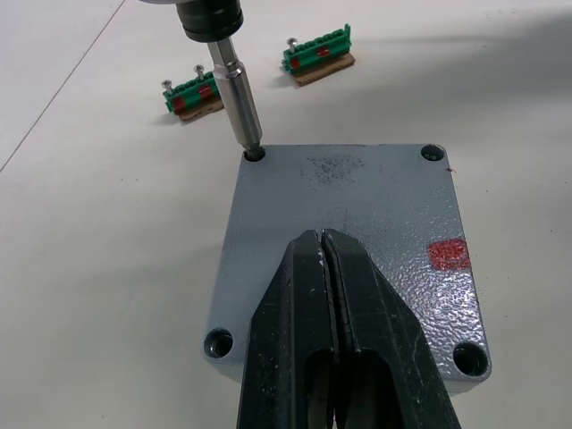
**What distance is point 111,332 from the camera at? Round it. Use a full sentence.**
In camera coordinates, point 111,332 has a depth of 15 cm.

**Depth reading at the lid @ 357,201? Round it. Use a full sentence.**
In this image, the depth of the lid @ 357,201 is roughly 11 cm.

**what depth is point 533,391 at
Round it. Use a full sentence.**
Seen from the camera, point 533,391 lies at a depth of 12 cm.

